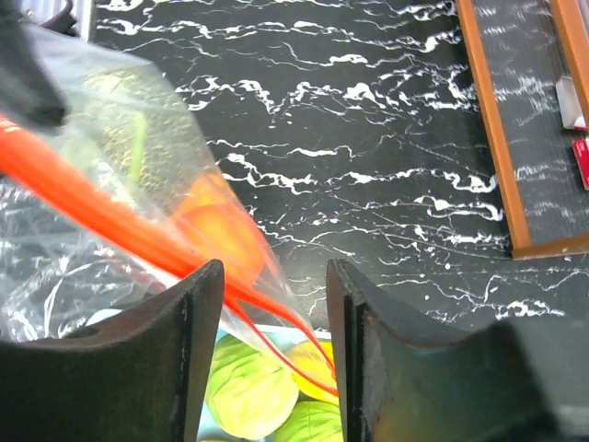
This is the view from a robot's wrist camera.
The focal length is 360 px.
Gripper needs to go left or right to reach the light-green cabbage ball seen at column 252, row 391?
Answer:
Left.
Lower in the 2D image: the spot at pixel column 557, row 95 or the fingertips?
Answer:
The fingertips.
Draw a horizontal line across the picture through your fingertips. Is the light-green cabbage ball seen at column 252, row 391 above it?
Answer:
No.
